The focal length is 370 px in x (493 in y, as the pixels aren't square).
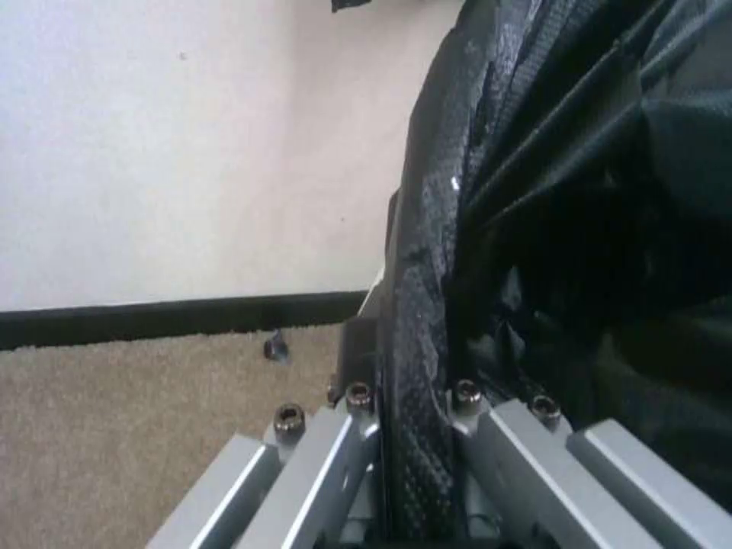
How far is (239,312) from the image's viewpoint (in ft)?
1.912

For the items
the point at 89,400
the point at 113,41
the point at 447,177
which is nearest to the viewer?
the point at 447,177

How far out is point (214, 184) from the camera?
457mm

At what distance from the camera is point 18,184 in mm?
397

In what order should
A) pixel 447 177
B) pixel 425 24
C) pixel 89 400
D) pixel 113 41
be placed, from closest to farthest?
1. pixel 447 177
2. pixel 113 41
3. pixel 425 24
4. pixel 89 400

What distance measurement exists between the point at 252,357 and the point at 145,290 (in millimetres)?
168

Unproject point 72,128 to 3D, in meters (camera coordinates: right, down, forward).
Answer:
(-0.300, -0.116, 0.379)

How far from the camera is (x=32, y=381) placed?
1.630ft

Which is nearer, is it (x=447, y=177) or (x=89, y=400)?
(x=447, y=177)

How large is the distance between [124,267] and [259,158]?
0.219 metres

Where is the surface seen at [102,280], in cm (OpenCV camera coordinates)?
(-35.2, 0.3, 49.6)

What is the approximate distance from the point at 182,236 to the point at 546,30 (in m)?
0.474

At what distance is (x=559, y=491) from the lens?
2.71 inches

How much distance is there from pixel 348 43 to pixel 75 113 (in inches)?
11.17

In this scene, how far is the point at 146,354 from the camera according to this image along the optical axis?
1.801 ft

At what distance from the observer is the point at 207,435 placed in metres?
0.506

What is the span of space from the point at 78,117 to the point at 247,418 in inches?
13.29

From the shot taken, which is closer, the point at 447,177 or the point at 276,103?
the point at 447,177

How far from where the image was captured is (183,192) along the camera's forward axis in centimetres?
45.3

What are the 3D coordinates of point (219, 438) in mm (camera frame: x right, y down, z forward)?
(-197, 164, 506)

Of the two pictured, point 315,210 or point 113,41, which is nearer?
point 113,41

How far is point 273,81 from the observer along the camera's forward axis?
1.326 feet

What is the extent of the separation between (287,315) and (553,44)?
1.747 feet
